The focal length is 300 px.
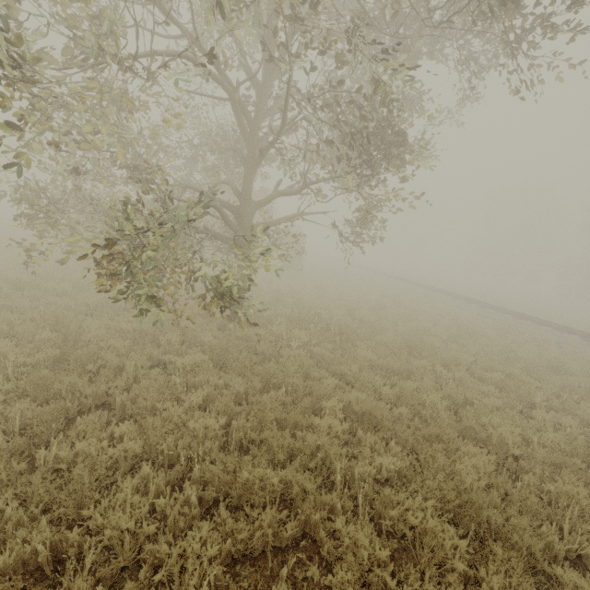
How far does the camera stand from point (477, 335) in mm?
13430

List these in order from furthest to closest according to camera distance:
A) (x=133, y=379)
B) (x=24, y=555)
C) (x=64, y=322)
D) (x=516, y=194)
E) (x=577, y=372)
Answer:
(x=516, y=194) → (x=577, y=372) → (x=64, y=322) → (x=133, y=379) → (x=24, y=555)

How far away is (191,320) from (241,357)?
1808 mm

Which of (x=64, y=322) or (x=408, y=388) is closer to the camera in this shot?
(x=408, y=388)

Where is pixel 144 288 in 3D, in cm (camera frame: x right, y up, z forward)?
(-231, 11, 451)

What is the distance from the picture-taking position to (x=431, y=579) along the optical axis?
3.27 metres

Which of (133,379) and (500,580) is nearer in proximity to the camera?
(500,580)

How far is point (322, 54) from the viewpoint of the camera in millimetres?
5441

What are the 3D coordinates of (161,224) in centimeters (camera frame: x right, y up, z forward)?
(-181, 96, 402)

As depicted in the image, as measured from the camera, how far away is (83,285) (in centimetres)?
1105

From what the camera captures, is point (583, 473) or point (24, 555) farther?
point (583, 473)

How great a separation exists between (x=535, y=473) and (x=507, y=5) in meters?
7.70

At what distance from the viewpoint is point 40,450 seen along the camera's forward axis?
397 cm

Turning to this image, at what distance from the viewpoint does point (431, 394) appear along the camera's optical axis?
6.87 meters

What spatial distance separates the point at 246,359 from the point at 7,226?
25.2 meters

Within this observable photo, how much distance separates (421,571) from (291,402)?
3346 millimetres

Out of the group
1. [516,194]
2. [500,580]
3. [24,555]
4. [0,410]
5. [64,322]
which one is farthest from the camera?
[516,194]

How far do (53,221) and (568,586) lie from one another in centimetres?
1241

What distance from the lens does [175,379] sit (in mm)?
5863

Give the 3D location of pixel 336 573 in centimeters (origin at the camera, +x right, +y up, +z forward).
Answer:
(44, -292, 309)

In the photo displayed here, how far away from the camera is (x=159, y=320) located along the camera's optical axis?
5.77 meters

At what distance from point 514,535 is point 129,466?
5.14 m
